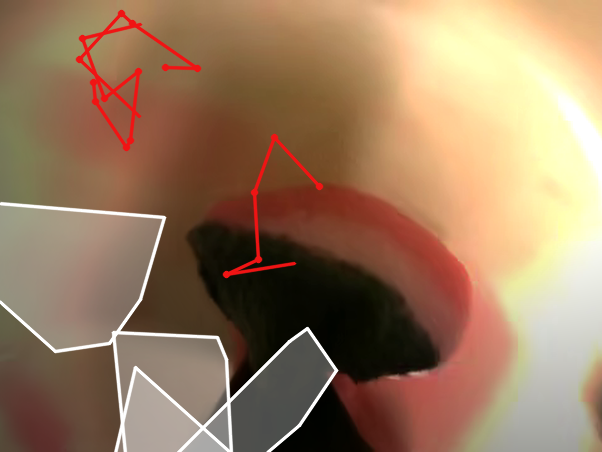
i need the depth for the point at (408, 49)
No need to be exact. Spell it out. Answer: seventy-seven millimetres
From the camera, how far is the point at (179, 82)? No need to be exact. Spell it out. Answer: eighty millimetres
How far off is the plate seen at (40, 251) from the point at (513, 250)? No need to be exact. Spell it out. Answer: one hundred five millimetres
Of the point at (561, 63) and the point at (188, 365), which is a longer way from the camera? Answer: the point at (188, 365)
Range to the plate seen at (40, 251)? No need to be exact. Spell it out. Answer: ninety millimetres
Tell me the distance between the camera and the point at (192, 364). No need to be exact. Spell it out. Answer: one hundred millimetres
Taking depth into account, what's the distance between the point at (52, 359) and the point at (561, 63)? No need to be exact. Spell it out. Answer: one hundred thirty-one millimetres
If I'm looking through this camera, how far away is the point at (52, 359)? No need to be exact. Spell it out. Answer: one hundred millimetres
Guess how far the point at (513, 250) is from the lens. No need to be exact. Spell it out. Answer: ninety millimetres
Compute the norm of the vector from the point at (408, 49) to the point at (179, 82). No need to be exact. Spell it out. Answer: forty-four millimetres
